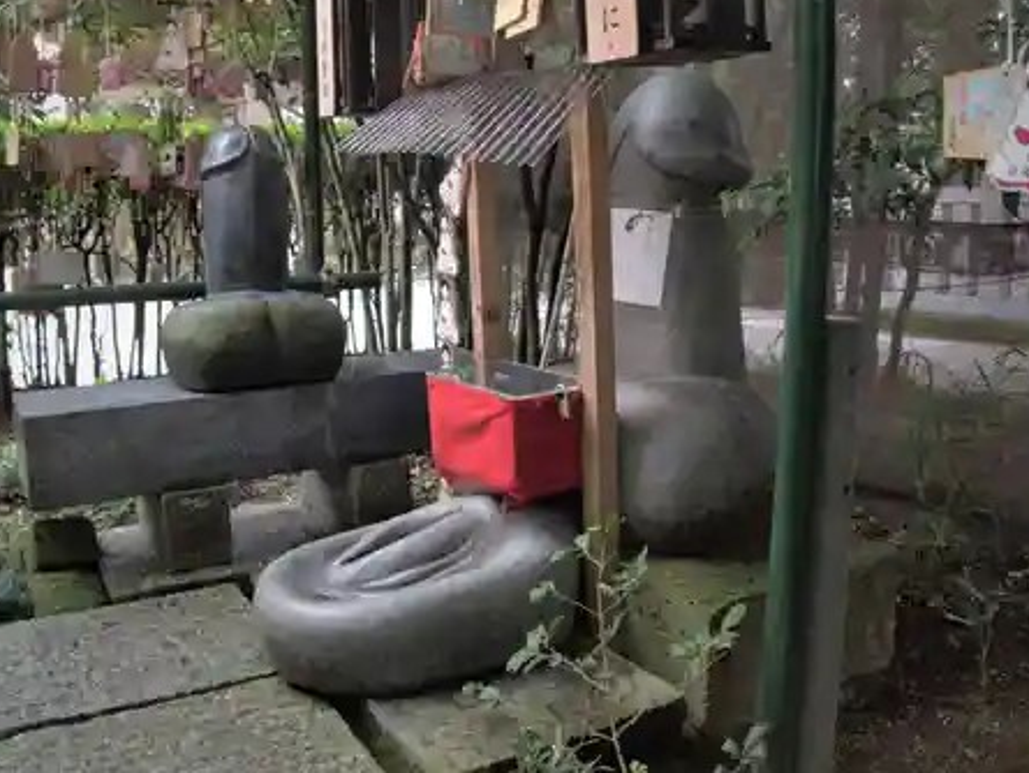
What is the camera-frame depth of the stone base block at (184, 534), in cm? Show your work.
Opposite edges: (139, 523), (231, 523)
Real span parallel to the image plane ≈ 29.0 cm
Span in pixels = 231 - 139 = 92 px
Focal length ≈ 1170 px
Depth = focal length · real span / span in pixels = 1170 · 29.0 / 92 = 368.8 cm
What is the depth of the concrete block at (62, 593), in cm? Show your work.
Opposite edges: (28, 596), (103, 583)
Real span parallel to the image plane ≈ 23.8 cm
Span in pixels = √((103 - 28)² + (596 - 583)²) = 76 px
Depth = focal length · real span / span in pixels = 1170 · 23.8 / 76 = 366.4 cm
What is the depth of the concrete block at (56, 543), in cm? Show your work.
Opposite edges: (22, 550), (100, 550)
Real span parallel to the image plane ≈ 25.7 cm
Span in pixels = 100 - 22 = 78 px
Depth = focal length · real span / span in pixels = 1170 · 25.7 / 78 = 385.5 cm
